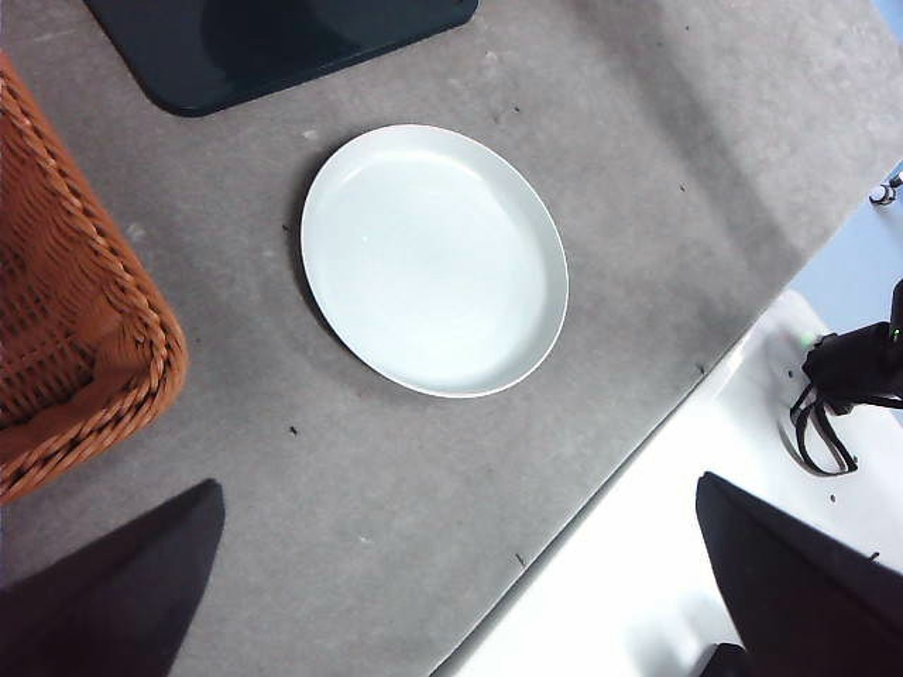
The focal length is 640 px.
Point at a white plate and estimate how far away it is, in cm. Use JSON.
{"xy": [433, 260], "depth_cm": 42.2}
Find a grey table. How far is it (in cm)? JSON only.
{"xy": [663, 240], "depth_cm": 52.8}
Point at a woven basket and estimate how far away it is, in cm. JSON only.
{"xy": [64, 353], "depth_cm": 31.1}
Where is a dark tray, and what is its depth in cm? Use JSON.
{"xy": [282, 43], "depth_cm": 41.4}
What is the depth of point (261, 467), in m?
0.345
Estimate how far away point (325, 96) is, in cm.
42.5
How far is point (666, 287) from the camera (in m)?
0.514
